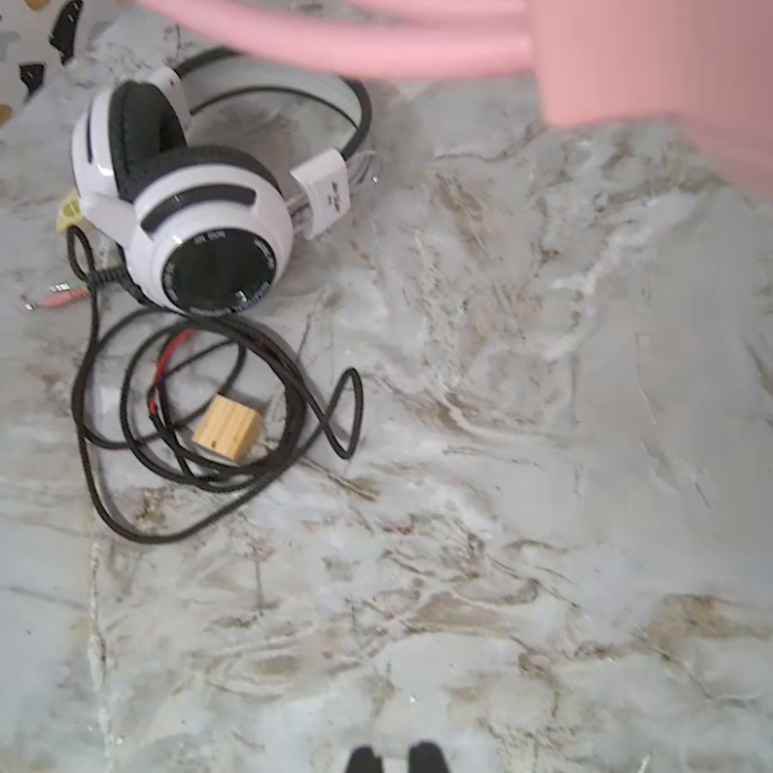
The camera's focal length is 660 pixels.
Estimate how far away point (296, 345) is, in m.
0.417
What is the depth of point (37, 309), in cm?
45.9
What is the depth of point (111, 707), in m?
0.349
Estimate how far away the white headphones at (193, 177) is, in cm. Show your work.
Real span ≈ 16.2 cm
Edges: (71, 147), (342, 214)
Apparent span = √((342 − 71)² + (214 − 147)²) = 279 px
Distance = focal length × real span ÷ apparent span = 660 × 16.2 ÷ 279 = 38.3 cm
